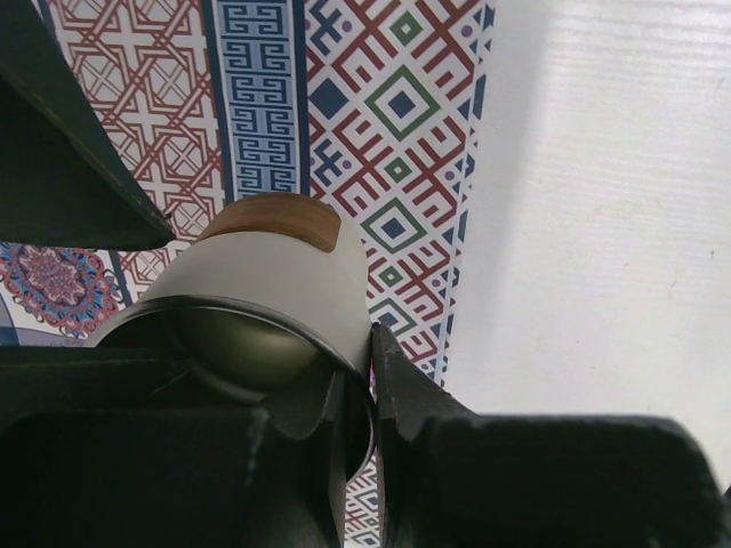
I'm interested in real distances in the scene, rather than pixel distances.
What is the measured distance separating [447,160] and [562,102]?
0.055 m

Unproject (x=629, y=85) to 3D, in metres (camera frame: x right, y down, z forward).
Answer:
(0.108, -0.081, 0.183)

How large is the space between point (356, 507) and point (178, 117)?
0.326 m

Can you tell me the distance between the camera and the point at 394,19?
7.45 inches

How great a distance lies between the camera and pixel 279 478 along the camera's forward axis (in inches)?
1.76

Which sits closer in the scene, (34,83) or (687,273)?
(34,83)

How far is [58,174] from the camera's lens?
0.240 ft

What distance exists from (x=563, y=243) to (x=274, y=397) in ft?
0.605

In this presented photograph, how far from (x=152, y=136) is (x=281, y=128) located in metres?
0.076

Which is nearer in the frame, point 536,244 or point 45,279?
point 536,244

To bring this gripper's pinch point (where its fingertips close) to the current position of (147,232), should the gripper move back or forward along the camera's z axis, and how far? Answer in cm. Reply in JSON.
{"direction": "back", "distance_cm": 5.4}

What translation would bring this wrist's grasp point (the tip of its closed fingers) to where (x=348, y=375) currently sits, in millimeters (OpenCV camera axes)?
(-3, 5, -42)

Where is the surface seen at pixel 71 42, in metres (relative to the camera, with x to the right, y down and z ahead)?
(-0.151, -0.121, 0.225)

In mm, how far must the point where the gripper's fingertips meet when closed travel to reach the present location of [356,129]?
113

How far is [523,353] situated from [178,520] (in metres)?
0.256

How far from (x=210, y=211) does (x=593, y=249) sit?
0.207 metres

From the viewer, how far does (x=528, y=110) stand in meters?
0.196

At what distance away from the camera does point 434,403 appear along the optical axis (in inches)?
3.19

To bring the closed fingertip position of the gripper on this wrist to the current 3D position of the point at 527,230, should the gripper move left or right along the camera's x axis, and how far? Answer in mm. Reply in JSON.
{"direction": "right", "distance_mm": 81}

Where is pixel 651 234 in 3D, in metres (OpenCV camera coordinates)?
(0.135, -0.022, 0.212)

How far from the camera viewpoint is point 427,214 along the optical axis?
0.752 ft

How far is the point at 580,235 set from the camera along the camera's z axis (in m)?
0.220

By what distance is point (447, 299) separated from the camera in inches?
9.99

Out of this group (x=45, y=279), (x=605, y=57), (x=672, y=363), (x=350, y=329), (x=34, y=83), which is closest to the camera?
(x=34, y=83)

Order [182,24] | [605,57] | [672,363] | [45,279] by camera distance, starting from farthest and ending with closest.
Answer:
[45,279], [672,363], [182,24], [605,57]

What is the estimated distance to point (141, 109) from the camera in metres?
0.235

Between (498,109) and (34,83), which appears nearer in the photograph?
(34,83)
